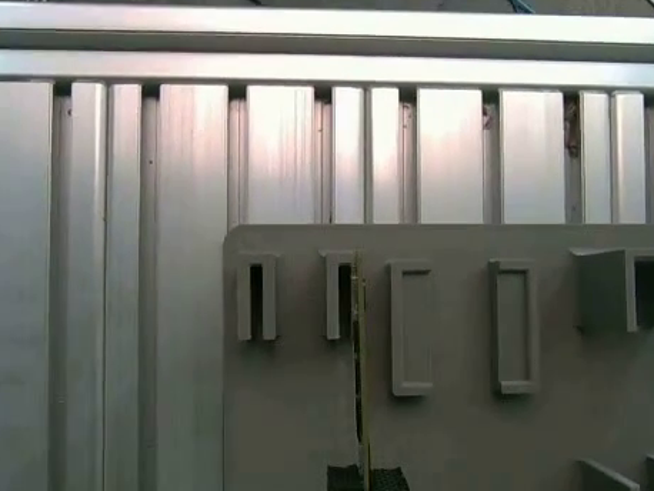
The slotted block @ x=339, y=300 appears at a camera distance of 245 millimeters.
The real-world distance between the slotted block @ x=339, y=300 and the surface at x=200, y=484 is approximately 104 millimeters.
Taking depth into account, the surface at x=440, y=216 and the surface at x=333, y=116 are 68 millimeters apart.
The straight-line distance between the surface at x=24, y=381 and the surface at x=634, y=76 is 319 millimeters.
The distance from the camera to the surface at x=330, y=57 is 269 millimeters.
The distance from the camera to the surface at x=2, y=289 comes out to 252 millimeters.
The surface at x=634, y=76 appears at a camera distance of 275 millimeters.
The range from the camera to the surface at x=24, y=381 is 248 millimeters.
